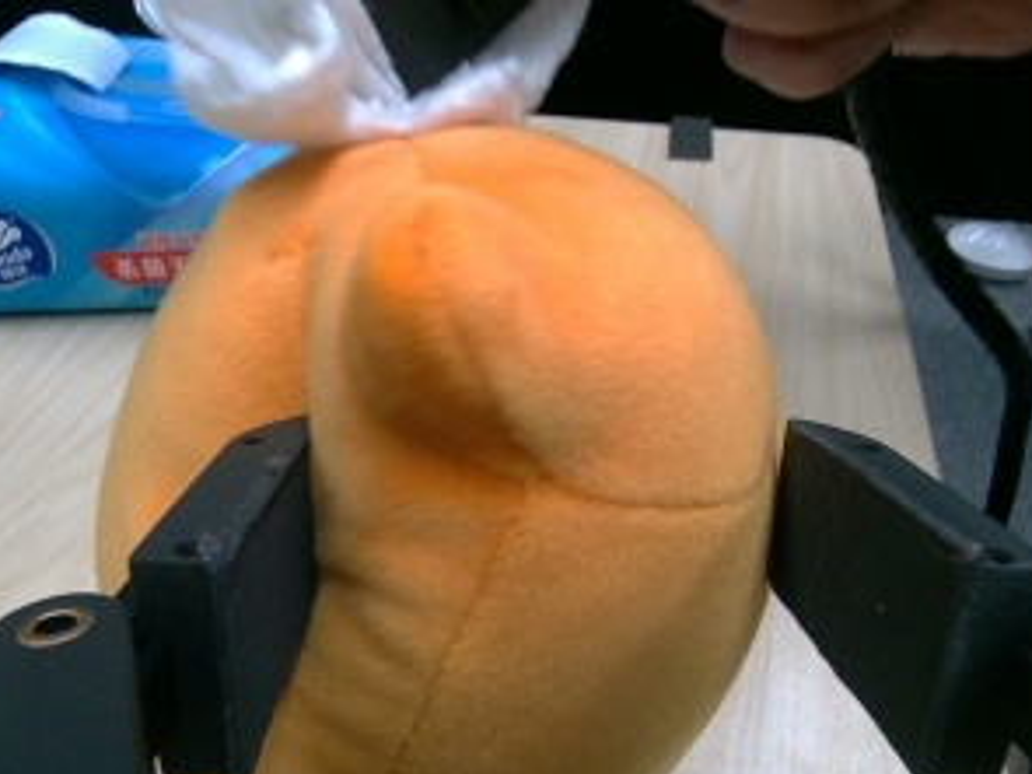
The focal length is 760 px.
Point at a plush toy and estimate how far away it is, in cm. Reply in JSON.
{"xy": [453, 292], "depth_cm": 7.2}
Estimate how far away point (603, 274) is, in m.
0.08
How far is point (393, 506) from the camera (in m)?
0.08
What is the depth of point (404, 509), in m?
0.08
